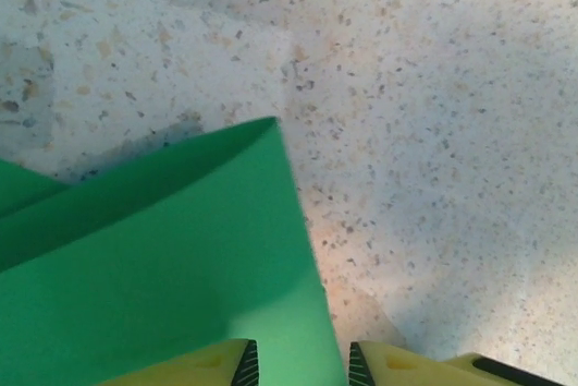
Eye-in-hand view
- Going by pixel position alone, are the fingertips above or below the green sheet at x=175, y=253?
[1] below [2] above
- 1
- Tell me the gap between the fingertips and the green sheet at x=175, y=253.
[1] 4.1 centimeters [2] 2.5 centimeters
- 1
